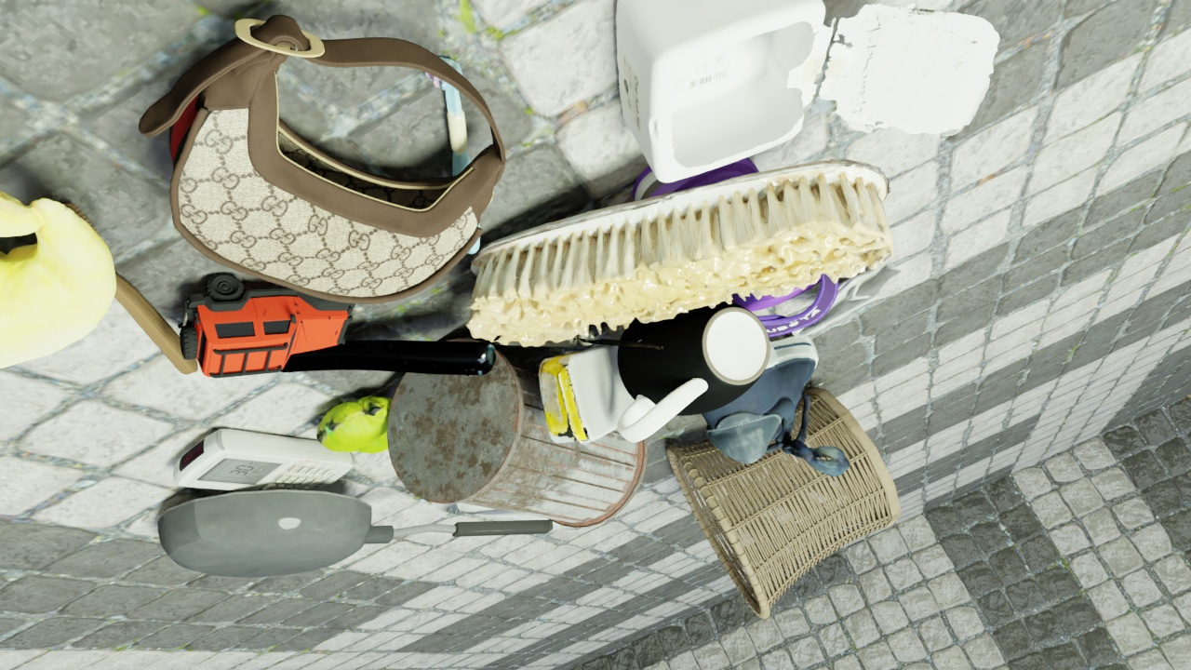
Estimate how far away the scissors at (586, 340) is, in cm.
60.9
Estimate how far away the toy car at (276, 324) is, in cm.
51.3
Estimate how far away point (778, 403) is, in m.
0.730
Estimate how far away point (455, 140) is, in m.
0.471
